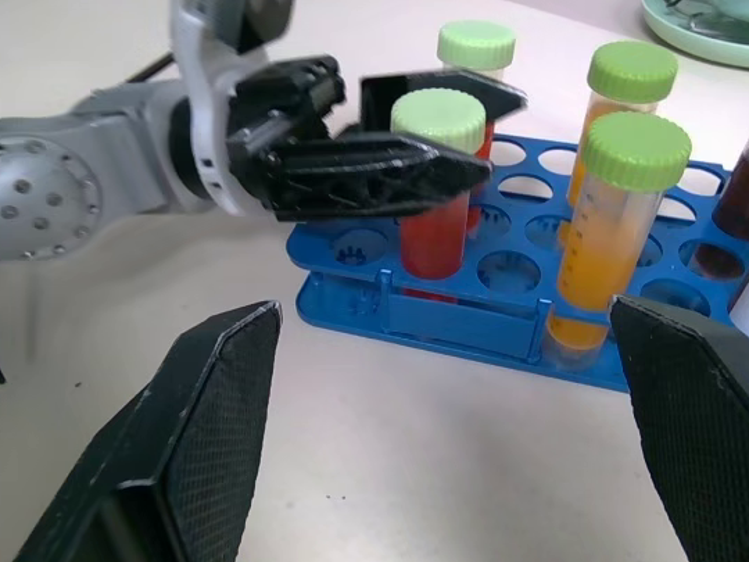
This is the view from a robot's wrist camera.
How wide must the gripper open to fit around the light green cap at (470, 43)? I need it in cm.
About 3.2 centimetres across.
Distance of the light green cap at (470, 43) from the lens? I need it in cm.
23.0 centimetres, roughly.
